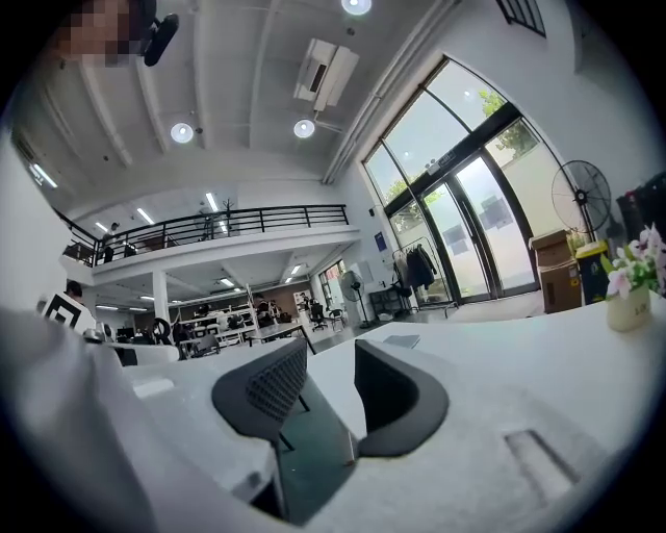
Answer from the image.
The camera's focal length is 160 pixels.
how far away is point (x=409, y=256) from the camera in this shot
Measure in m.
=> About 2.969 m.
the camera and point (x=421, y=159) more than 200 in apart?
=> No.
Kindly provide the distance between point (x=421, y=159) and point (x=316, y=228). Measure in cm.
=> About 296.2 cm.
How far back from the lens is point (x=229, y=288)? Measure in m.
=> About 5.880 m.
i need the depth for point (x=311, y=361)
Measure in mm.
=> About 663 mm.
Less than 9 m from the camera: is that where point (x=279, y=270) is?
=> Yes.
